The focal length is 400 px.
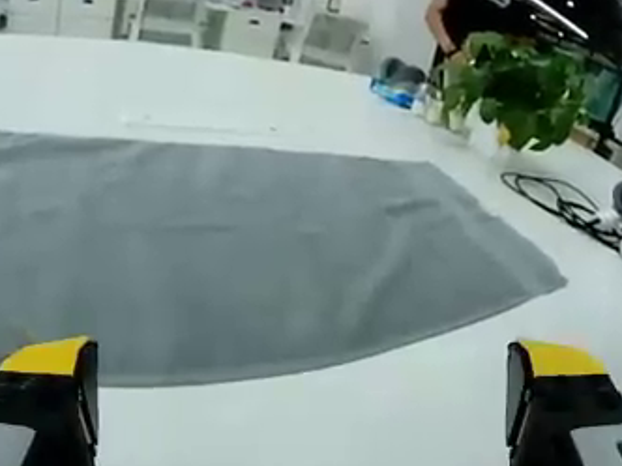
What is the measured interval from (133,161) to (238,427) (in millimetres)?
328

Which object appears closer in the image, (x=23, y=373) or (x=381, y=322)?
(x=23, y=373)

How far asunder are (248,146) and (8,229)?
34.6cm

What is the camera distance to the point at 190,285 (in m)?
0.299

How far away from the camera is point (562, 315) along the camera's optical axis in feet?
1.273

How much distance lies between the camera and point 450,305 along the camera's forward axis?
362mm

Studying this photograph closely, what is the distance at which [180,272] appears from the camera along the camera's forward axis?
30.7 centimetres

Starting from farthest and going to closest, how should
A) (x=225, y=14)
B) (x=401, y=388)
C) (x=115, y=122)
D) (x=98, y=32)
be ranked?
(x=225, y=14)
(x=98, y=32)
(x=115, y=122)
(x=401, y=388)

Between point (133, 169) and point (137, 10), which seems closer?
point (133, 169)

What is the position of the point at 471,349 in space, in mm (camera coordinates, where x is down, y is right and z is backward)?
(105, 137, -318)

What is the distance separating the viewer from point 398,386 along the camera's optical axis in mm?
270

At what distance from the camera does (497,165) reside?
31.98 inches

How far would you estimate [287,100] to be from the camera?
2.613ft

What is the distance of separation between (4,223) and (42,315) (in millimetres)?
115

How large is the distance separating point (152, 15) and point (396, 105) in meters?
2.135

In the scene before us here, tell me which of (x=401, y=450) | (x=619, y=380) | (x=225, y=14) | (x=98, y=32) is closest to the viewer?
(x=401, y=450)

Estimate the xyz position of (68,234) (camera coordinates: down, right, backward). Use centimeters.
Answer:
(0.9, -20.7, -29.6)

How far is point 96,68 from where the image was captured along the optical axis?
671mm

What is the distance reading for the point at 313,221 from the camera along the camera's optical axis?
424 mm

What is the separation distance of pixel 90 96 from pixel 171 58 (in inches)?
14.83

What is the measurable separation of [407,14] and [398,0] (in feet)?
0.463

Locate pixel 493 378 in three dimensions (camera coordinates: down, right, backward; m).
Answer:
(0.127, 0.148, -0.291)

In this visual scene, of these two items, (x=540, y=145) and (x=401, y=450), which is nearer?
(x=401, y=450)
